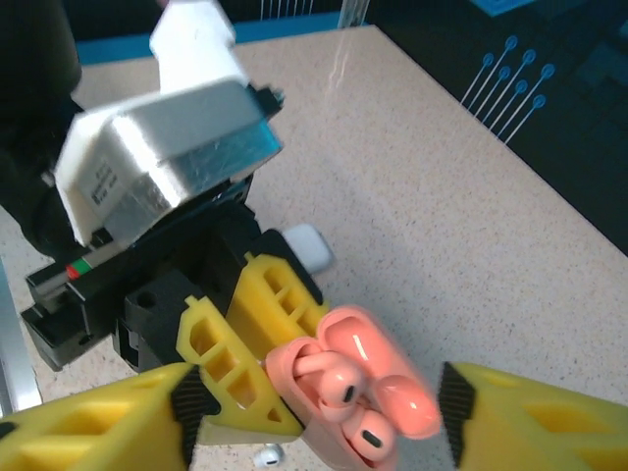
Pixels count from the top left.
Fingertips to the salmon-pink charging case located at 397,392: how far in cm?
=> ~6.0 centimeters.
